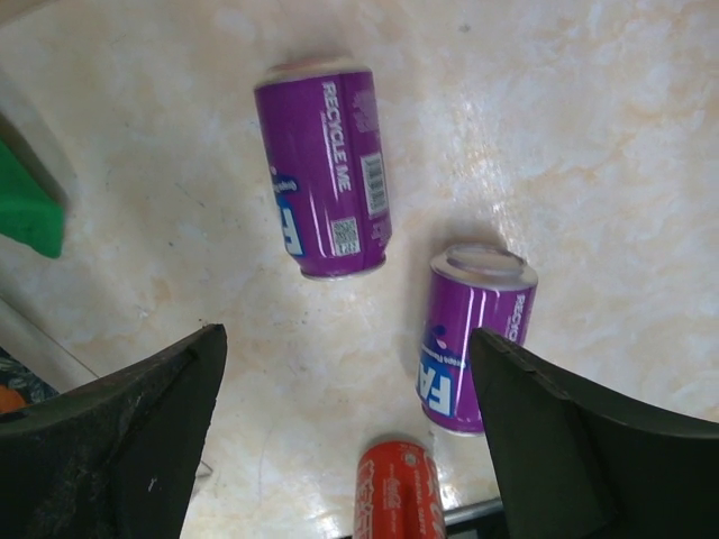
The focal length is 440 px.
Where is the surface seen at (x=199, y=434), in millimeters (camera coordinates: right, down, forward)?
(-45, 46, 124)

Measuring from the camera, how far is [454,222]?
11.68 inches

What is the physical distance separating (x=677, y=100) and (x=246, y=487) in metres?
0.434

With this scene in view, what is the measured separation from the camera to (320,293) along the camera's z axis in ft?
1.043

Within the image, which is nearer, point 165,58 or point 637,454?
point 637,454

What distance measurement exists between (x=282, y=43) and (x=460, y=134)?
121 millimetres

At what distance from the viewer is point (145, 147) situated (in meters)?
0.286

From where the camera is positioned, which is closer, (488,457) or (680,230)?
(680,230)

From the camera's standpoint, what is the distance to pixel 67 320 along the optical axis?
0.333 m

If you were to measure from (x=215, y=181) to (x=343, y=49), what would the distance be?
117mm

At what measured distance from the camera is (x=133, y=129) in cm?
28.2

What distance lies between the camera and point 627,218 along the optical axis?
0.291 metres

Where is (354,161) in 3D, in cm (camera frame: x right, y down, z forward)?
(-0.2, -5.7, 22.5)

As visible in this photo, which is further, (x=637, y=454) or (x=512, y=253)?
(x=512, y=253)

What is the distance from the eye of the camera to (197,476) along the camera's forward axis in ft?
1.244

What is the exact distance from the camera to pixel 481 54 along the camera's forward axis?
10.26 inches

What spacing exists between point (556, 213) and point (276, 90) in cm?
19.5
